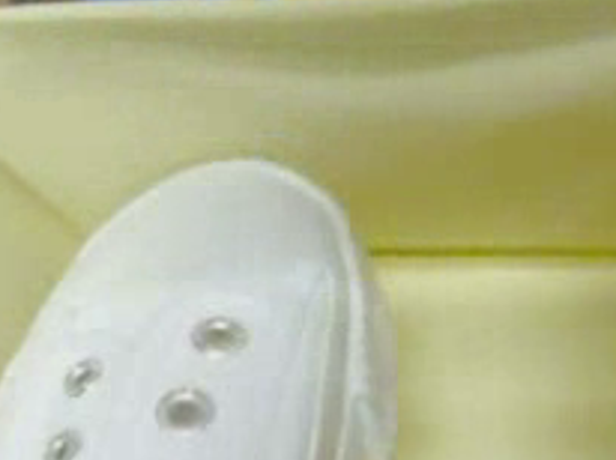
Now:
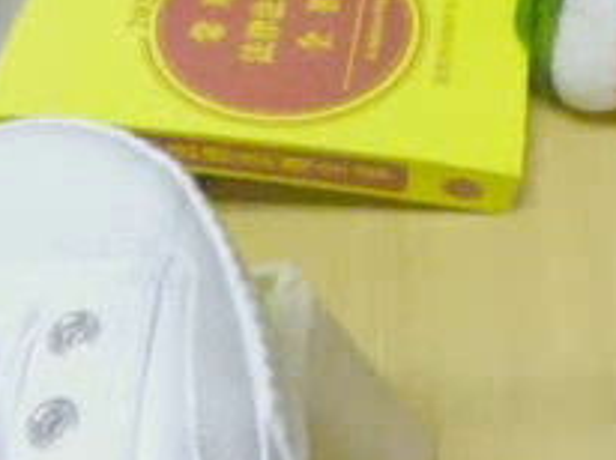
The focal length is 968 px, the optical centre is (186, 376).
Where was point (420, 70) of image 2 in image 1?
out of view
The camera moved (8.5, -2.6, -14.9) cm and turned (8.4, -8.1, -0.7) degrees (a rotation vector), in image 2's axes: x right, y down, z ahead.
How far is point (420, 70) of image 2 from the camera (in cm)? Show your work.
Match in image 1: out of view, so can't triangulate
Estimated depth ~ 42.7 cm
